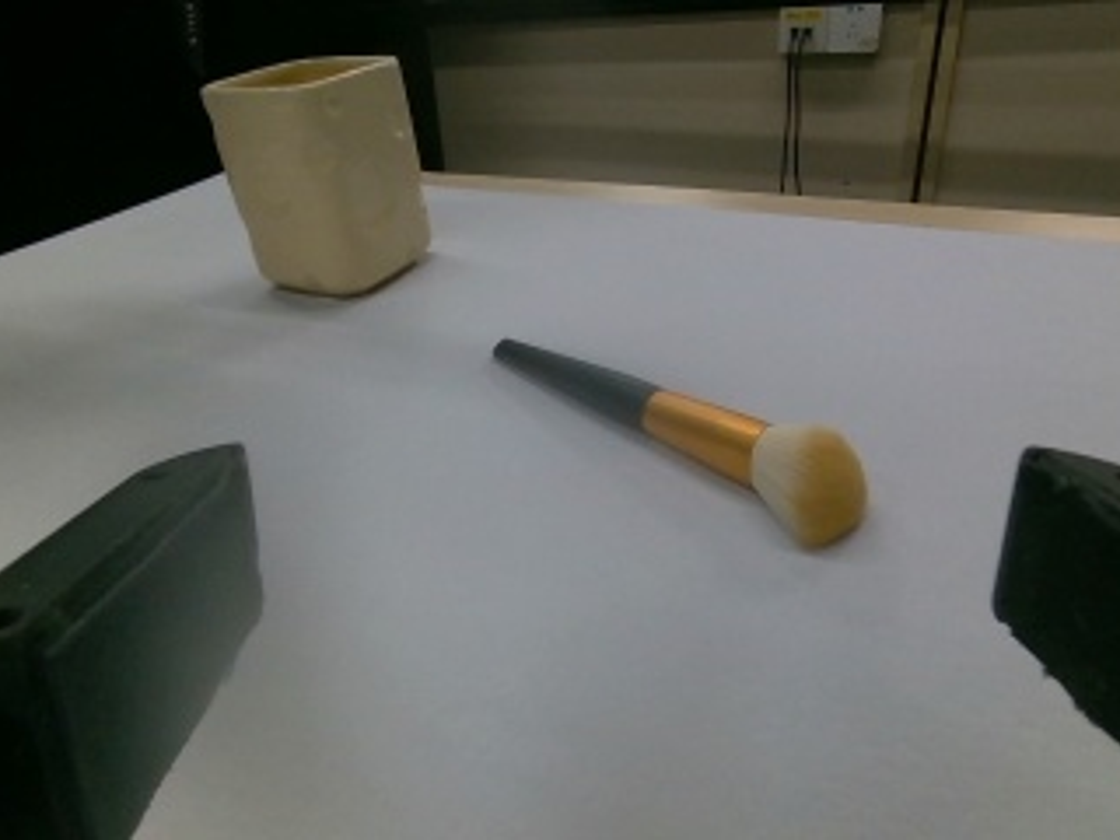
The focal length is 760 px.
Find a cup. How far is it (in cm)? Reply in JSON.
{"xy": [313, 124], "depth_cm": 35.5}
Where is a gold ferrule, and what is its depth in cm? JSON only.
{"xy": [712, 432], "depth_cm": 24.3}
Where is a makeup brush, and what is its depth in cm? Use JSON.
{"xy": [796, 463], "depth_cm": 21.5}
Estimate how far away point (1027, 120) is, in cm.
126.0
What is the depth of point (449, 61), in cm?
168.7
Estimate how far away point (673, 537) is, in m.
0.228
